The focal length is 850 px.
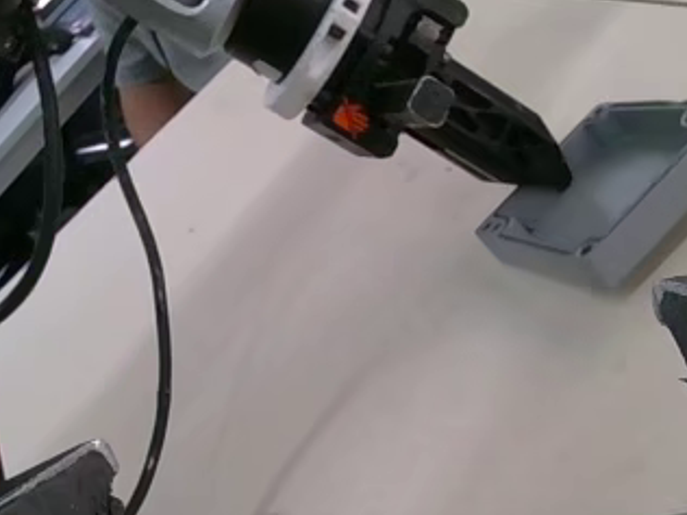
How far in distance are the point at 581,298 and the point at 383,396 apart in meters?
0.08

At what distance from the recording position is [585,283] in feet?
0.97

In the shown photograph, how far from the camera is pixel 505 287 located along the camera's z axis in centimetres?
32.7

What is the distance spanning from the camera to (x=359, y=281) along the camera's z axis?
1.230 feet

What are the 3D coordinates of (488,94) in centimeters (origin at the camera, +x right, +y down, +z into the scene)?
(5.0, -5.6, 30.3)

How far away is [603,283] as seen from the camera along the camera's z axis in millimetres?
282

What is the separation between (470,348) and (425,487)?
0.192 ft

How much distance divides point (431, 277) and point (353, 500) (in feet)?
0.36

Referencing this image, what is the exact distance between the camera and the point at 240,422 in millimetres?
335

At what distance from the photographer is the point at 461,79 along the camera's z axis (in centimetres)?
30.1

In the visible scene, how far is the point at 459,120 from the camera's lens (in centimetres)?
30.6

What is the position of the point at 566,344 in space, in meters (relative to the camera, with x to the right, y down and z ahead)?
(0.075, 0.030, 0.288)

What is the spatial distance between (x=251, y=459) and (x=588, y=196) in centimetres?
15.6

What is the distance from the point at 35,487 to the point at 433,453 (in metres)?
0.21

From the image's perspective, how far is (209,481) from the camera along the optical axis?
316 millimetres

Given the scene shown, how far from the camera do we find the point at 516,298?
31.9 centimetres

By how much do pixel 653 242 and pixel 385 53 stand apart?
0.348 feet

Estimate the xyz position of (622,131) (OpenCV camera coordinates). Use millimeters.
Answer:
(102, -46, 321)
